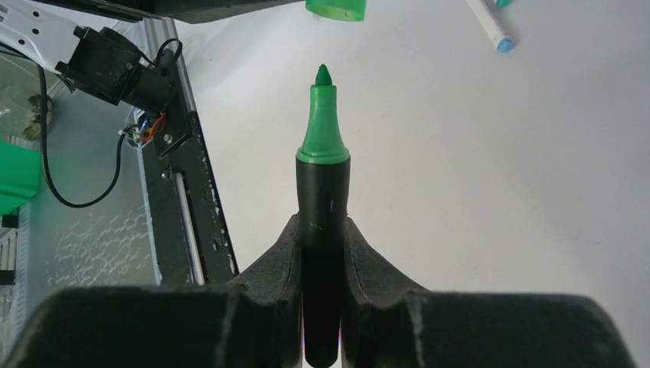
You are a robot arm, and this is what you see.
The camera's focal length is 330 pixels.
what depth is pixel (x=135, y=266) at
Approximately 18 inches
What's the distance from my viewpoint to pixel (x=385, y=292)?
Approximately 3 inches
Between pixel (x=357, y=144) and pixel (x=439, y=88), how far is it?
Approximately 4 inches
